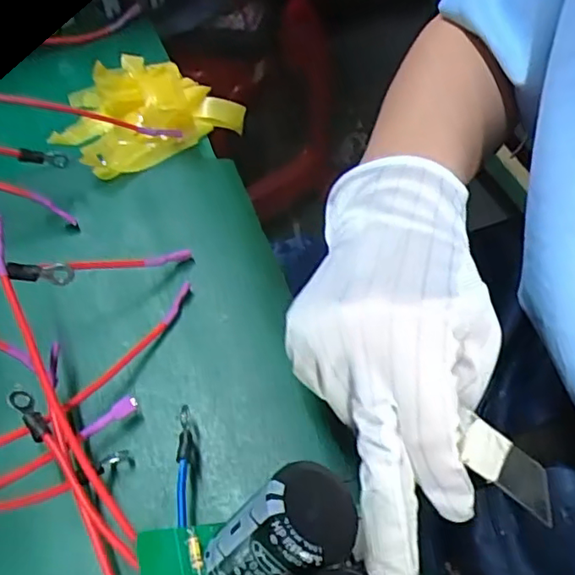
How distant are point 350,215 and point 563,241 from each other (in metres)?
0.103

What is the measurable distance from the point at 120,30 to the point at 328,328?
0.339m

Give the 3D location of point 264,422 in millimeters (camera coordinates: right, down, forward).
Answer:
(-12, 68, 298)

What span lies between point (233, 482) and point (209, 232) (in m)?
0.150

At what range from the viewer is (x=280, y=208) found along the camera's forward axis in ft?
4.002

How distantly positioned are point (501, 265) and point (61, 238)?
306mm

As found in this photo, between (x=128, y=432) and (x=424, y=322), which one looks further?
(x=128, y=432)

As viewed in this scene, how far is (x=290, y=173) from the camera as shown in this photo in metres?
1.199

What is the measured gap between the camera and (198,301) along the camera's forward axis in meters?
0.338

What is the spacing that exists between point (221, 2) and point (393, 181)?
708mm

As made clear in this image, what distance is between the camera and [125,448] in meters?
0.295

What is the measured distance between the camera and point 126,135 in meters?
0.385

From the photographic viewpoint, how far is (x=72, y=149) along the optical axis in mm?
396

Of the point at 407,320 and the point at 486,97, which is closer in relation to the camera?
the point at 407,320

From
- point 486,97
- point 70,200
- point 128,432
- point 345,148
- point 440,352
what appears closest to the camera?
point 440,352

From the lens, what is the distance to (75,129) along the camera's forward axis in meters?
0.401

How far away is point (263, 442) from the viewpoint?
0.294m

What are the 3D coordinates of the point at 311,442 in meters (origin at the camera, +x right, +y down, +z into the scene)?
(0.012, 0.077, 0.297)

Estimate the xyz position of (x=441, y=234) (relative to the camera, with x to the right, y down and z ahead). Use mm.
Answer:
(66, -23, 256)

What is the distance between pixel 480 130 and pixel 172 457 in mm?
246

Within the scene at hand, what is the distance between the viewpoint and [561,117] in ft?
0.902

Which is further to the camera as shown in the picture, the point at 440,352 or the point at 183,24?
the point at 183,24

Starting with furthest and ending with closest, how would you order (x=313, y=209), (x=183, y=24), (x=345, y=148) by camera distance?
(x=345, y=148) → (x=313, y=209) → (x=183, y=24)
